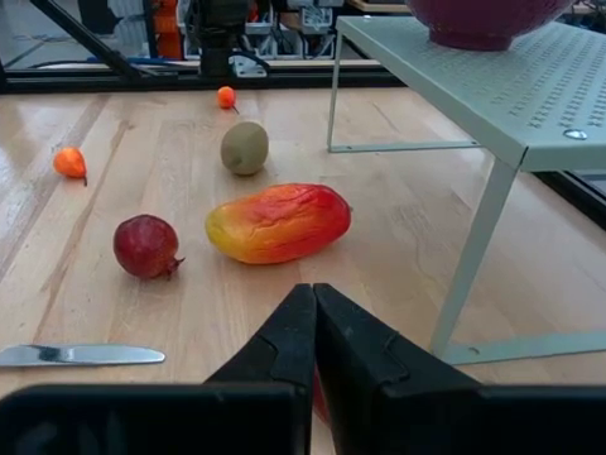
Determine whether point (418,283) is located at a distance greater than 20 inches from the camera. No.
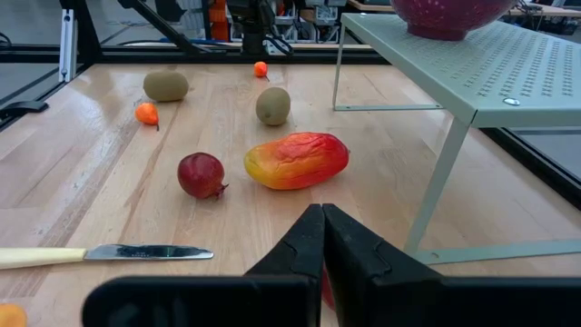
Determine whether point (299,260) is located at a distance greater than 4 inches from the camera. No.
